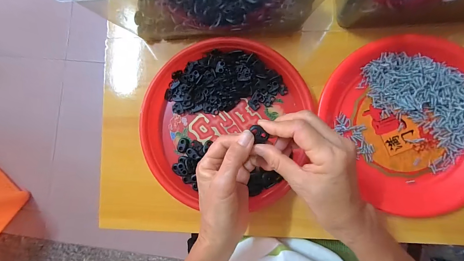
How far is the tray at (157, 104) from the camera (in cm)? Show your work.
Edges: (139, 113), (316, 113)
Physical size ≈ 25.4 cm
Size in pixels = 316 − 139 = 177 px
Focal length ≈ 230 px
Depth = focal length × physical size / size in pixels = 230 × 25.4 / 177 = 33.0 cm
